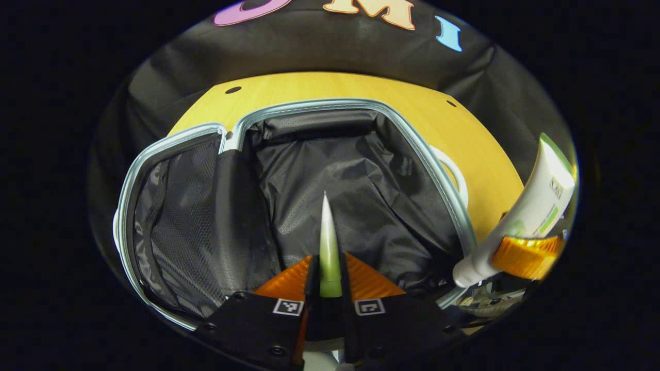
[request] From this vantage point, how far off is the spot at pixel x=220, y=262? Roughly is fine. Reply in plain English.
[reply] About 9 cm from the camera.
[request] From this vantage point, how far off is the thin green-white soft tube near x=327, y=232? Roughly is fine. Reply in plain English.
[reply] About 15 cm from the camera.
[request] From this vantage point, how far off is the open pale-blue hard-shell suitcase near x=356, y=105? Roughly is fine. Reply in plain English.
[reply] About 21 cm from the camera.
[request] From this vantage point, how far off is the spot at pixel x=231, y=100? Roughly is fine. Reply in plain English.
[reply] About 33 cm from the camera.
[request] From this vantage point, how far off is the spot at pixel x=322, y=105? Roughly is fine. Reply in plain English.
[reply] About 20 cm from the camera.
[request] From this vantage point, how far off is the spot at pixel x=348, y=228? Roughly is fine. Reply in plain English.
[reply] About 19 cm from the camera.
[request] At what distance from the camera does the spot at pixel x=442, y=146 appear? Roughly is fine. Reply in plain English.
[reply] Close to 31 cm.
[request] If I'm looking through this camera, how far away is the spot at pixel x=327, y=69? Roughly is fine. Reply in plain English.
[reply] 45 cm or so.
